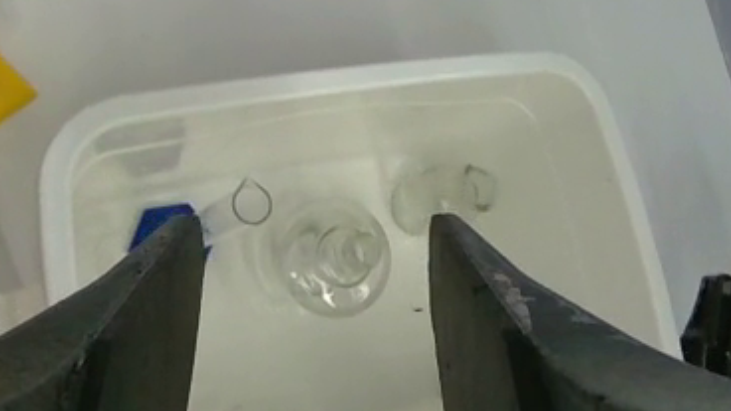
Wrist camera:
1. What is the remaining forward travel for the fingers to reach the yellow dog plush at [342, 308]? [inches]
I can't tell, because I don't see any yellow dog plush.
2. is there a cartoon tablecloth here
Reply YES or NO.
NO
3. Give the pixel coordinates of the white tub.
[332, 82]
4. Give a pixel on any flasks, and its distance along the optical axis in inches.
[332, 259], 19.4 in
